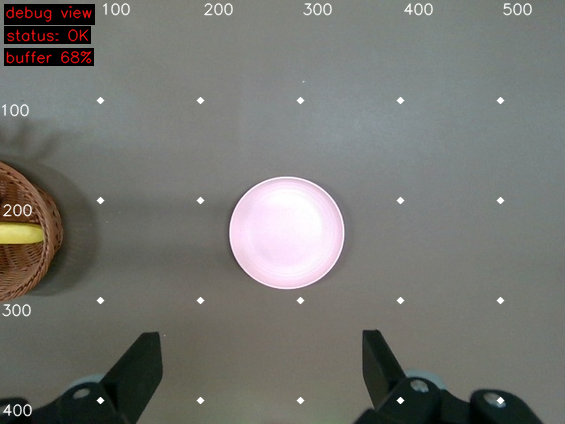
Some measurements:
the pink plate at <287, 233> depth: 59.9 centimetres
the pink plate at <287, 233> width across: 19.8 centimetres
